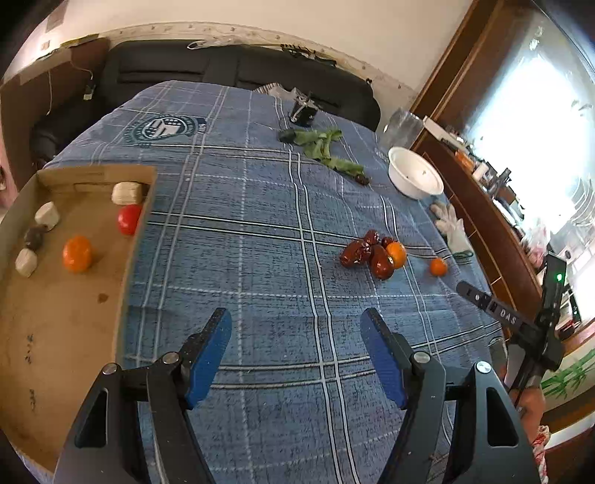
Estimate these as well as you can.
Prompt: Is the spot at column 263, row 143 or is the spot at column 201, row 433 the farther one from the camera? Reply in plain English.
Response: Of the spot at column 263, row 143 and the spot at column 201, row 433, the one with the larger depth is the spot at column 263, row 143.

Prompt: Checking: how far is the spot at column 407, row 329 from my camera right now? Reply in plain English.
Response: Measured from the camera, the spot at column 407, row 329 is 9.5 inches away.

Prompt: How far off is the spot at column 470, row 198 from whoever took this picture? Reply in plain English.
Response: The spot at column 470, row 198 is at a depth of 26.5 inches.

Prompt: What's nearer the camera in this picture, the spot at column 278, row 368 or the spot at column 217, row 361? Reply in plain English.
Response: Between the spot at column 278, row 368 and the spot at column 217, row 361, the one that comes first in depth is the spot at column 217, row 361.

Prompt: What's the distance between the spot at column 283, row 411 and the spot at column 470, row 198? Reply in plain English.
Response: The distance of the spot at column 283, row 411 from the spot at column 470, row 198 is about 36.1 inches.

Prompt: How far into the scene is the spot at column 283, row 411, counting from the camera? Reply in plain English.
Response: The depth at the spot at column 283, row 411 is 5.9 inches.

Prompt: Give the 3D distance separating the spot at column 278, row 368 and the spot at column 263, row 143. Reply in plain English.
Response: A straight line from the spot at column 278, row 368 to the spot at column 263, row 143 would be 13.8 inches long.

